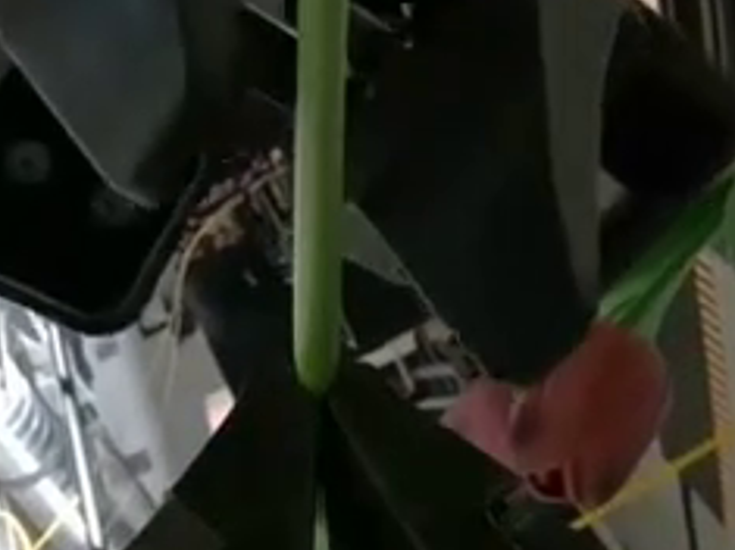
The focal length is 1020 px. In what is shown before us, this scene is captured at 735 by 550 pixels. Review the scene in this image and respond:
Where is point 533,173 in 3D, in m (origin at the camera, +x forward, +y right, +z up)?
(0.126, 0.020, 0.012)

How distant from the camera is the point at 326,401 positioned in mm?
90

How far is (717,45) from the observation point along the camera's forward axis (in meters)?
0.701

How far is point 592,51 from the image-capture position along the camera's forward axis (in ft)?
0.469

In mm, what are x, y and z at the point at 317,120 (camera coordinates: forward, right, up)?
(94, -5, 14)

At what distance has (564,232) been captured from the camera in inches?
4.66

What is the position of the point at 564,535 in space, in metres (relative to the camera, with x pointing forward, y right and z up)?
(0.067, 0.012, -0.017)

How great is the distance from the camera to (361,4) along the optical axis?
0.165 meters

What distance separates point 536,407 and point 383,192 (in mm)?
120

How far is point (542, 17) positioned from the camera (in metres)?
0.138

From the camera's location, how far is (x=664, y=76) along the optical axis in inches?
7.40

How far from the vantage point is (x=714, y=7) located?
68.0 centimetres

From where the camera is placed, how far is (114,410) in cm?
507.2
